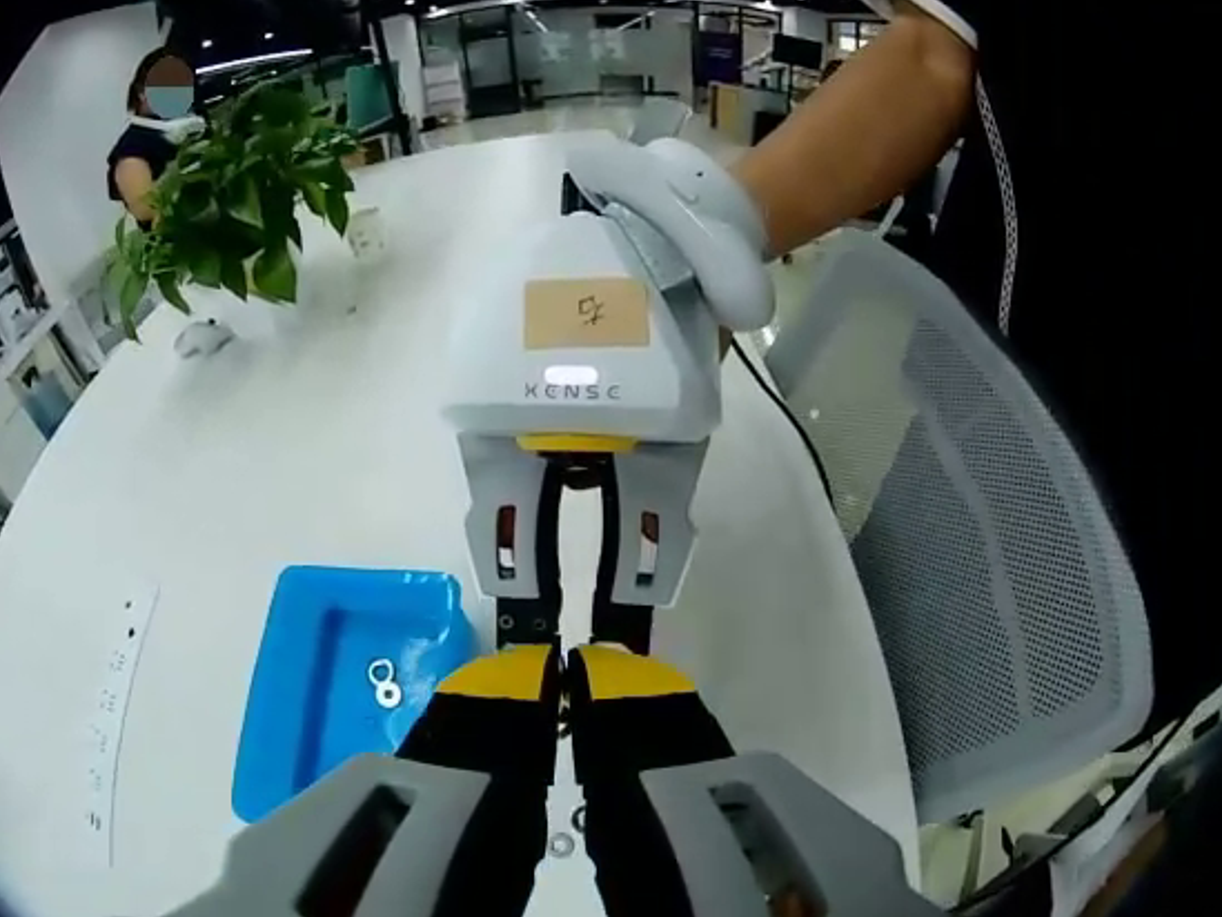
With the camera held level facing south, which way from centre lies the blue container seen at (317, 715), west or east? Answer in JSON.

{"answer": "east"}

If the robot turns its camera a little to the left, does the blue container seen at (317, 715) move toward the middle of the view? Answer in JSON.

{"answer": "yes"}

